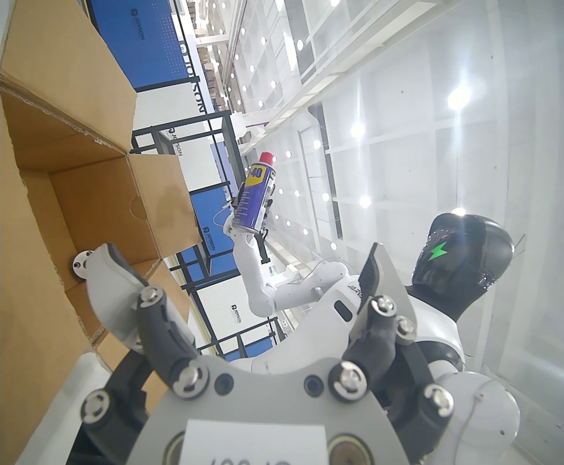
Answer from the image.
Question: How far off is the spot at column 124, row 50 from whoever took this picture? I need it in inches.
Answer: Close to 90.2 in.

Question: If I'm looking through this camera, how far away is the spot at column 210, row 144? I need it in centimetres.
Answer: I'd estimate 291.8 cm.

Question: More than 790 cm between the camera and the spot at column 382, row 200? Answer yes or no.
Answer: No

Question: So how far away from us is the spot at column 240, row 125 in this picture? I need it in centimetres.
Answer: It's about 609.2 cm away.

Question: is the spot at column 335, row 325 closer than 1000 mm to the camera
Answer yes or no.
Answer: Yes

